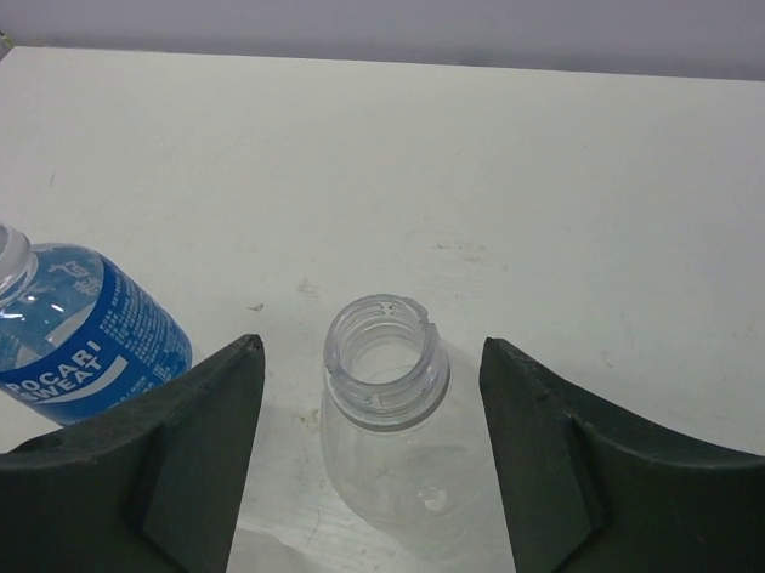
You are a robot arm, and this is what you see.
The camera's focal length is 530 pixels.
**Keeping the labelled bottle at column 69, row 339 still, would the gripper need to go left to be in line with it?
A: No
B: Yes**
B: Yes

**For the blue label to come in line with the fixed gripper, does it have to move right?
A: Yes
B: No**
A: Yes

